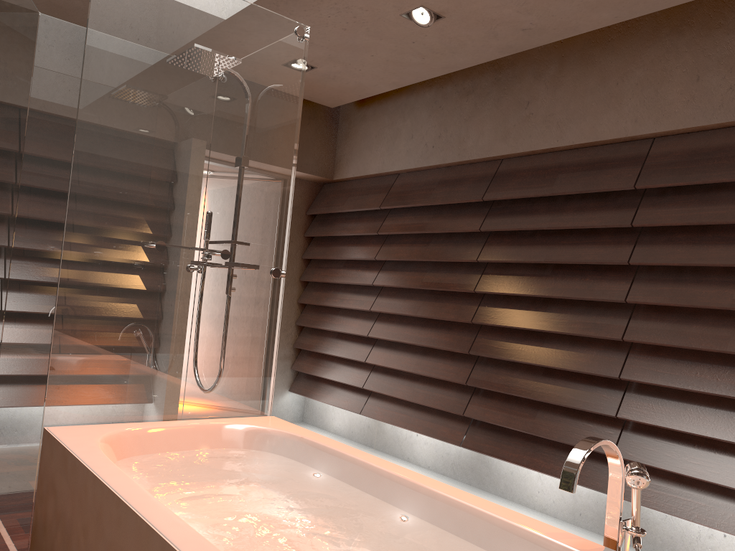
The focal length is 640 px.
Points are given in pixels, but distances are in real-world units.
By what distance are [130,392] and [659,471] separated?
7.89 feet

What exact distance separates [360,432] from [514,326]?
70.1 inches

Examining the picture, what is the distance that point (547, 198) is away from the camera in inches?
145

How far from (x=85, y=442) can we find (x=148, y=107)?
3.95ft

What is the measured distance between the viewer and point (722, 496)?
9.11 ft

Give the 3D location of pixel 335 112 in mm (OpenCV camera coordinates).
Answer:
(-266, -1362, 5310)

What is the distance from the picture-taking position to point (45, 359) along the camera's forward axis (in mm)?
2977

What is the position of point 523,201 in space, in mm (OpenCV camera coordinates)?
(932, -444, 3801)

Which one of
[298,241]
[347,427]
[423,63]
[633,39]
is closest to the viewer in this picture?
[633,39]

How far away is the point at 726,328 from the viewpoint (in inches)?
111

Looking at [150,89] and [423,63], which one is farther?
[423,63]

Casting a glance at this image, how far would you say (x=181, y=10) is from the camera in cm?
243

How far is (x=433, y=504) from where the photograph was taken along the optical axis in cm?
183

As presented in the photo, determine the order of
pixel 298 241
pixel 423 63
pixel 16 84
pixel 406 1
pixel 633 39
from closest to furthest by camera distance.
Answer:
pixel 16 84 → pixel 406 1 → pixel 633 39 → pixel 423 63 → pixel 298 241

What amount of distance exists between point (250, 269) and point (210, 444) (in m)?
0.71

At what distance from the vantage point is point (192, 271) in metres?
2.49

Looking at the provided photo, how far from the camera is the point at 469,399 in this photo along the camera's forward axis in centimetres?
391

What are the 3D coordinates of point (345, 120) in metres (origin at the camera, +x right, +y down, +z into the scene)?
(-0.18, -1.28, 5.26)

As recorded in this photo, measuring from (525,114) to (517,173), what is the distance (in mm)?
359

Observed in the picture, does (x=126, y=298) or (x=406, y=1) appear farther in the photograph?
(x=406, y=1)

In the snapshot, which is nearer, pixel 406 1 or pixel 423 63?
pixel 406 1

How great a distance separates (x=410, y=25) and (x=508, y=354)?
6.22 ft

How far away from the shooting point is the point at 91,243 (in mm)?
2248
